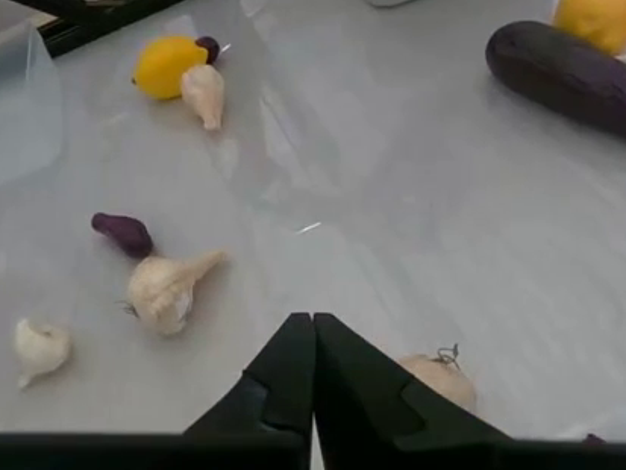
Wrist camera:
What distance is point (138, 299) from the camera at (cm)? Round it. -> 27 cm
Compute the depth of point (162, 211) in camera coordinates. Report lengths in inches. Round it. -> 14 in
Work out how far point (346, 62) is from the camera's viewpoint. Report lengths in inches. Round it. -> 17 in
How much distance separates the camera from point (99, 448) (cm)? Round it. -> 3 cm
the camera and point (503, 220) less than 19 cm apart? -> Nope
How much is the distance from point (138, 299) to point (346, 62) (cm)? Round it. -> 28 cm
